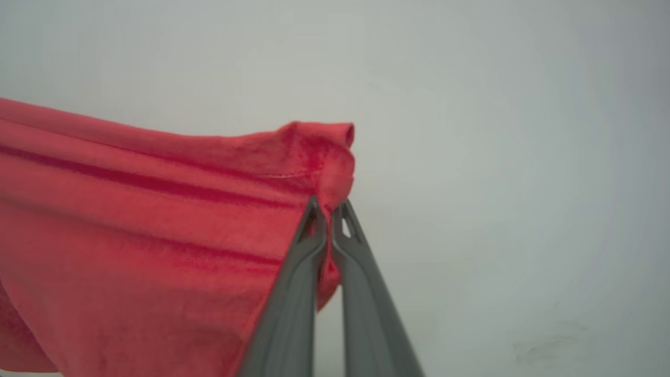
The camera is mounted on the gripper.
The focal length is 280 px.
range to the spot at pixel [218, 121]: 286 mm
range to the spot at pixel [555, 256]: 338 mm
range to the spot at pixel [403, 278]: 354 mm
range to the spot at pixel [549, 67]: 323 mm
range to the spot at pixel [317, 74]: 290 mm
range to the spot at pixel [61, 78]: 282 mm
